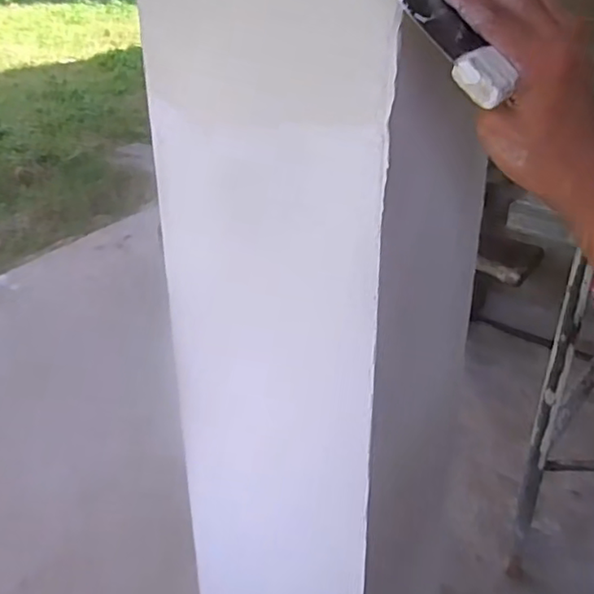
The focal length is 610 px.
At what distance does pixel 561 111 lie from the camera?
33.8 cm

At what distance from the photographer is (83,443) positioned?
6.326 feet

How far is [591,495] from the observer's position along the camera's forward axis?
172.9 cm

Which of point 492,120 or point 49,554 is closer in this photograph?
point 492,120

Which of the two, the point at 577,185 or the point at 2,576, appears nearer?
the point at 577,185

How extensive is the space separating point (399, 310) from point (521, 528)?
1119mm

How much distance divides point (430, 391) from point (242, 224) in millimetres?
290

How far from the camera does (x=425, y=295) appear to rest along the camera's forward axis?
2.233 ft

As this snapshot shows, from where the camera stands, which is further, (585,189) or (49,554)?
(49,554)

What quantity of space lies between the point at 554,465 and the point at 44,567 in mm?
1238

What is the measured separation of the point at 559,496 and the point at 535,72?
1.719m

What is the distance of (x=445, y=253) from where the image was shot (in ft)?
2.182

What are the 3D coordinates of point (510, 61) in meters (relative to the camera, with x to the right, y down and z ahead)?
(0.127, -0.140, 0.340)

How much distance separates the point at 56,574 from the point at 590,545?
53.36 inches

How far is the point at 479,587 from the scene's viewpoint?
5.247 ft

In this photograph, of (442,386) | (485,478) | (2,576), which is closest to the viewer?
(442,386)

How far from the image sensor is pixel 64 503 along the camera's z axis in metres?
1.771

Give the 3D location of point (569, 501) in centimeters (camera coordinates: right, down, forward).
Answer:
(75.2, 54.2, 178.0)

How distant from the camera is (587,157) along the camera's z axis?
35.0cm

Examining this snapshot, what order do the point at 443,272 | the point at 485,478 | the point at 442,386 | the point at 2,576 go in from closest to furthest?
the point at 443,272
the point at 442,386
the point at 2,576
the point at 485,478

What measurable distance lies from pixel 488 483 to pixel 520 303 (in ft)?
1.897

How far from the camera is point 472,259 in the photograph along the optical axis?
685 millimetres

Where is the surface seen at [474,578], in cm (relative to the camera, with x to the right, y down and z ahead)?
(43.2, 65.6, 160.0)
